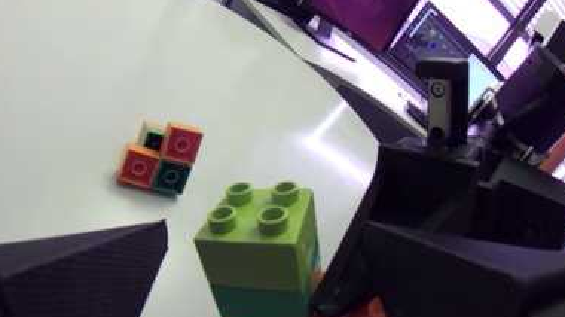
Question: camera to the spot at pixel column 176, row 282 distance pls
Measure in millimeters. Return JSON.
Answer: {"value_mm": 249}

Question: Of the lime end brick and the spot at pixel column 479, row 31, which is a longer way from the camera? Return JSON.
Answer: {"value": "spot at pixel column 479, row 31"}

